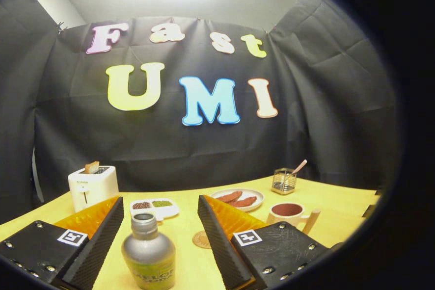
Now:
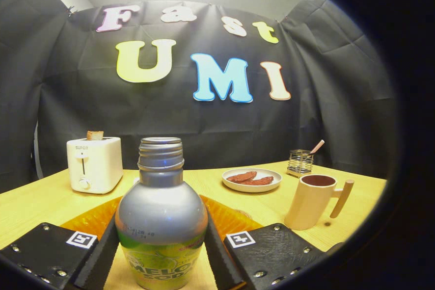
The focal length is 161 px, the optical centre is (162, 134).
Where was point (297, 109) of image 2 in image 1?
[284, 124]
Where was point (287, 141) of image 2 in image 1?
[275, 156]
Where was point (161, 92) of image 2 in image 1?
[151, 118]
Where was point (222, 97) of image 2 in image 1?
[210, 120]
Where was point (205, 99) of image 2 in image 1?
[194, 123]
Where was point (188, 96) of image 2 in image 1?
[177, 121]
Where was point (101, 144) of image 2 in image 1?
[100, 178]
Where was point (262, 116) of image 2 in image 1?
[249, 135]
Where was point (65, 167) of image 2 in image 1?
[66, 192]
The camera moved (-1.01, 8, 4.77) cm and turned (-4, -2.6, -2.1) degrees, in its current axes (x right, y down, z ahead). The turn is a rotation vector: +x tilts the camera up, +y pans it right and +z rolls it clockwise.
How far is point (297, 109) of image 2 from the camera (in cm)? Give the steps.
Match in image 1: (284, 124)
Lens distortion: too large to triangulate
Depth: about 74.8 cm
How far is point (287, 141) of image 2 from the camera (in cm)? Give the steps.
Match in image 1: (275, 156)
Lens distortion: too large to triangulate
Depth: about 74.6 cm
